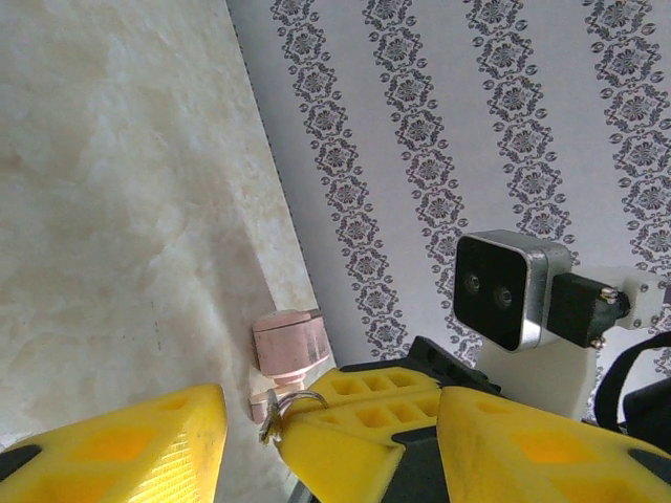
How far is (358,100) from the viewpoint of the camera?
62.3cm

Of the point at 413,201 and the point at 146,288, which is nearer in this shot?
the point at 146,288

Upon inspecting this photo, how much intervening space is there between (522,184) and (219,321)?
45.4 centimetres

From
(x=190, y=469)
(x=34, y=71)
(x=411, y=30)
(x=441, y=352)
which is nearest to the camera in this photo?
(x=190, y=469)

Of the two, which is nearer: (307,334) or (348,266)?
(307,334)

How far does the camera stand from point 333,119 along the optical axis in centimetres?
63.8

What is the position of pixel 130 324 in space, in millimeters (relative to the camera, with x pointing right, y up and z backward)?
(-141, -49, -292)

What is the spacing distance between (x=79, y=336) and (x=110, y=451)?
0.217 metres

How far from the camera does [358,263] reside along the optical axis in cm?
67.3

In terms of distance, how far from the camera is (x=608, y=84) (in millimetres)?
528

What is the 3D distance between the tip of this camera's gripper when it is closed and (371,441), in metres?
0.044

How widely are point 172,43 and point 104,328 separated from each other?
12.13 inches

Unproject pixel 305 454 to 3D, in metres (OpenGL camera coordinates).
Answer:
(-0.007, -0.065, -0.134)

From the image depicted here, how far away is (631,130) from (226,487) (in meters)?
0.627

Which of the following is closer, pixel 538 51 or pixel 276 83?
pixel 538 51

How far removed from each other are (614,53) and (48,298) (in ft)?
2.169

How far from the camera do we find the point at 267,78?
0.652m

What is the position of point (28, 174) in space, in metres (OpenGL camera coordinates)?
(-0.181, 0.049, -0.247)

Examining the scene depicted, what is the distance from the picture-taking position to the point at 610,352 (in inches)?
20.31

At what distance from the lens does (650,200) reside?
54.1 centimetres

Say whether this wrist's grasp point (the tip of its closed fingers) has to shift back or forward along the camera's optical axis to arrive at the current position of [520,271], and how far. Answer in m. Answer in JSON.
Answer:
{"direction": "forward", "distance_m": 0.056}

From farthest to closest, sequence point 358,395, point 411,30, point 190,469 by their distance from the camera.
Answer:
point 411,30, point 358,395, point 190,469

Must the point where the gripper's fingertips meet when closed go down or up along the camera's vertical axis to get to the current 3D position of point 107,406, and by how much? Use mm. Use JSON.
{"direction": "down", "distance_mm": 62}

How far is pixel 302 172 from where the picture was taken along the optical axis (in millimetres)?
668

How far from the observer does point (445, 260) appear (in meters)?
0.634

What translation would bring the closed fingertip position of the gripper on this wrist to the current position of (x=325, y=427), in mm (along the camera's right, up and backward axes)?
(-2, -22, -40)

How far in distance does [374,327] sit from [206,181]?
386 mm
